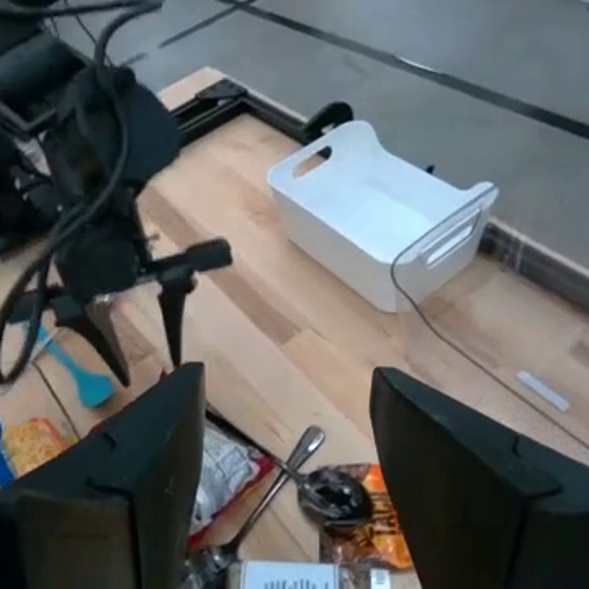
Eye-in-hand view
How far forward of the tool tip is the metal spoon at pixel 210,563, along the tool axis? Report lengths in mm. 196 millimeters
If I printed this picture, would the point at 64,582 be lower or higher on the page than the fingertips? lower
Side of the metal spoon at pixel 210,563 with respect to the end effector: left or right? left
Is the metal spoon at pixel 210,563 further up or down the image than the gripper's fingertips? down
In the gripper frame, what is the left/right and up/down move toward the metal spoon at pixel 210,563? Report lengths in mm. left 34 millimeters; down 260 millimeters
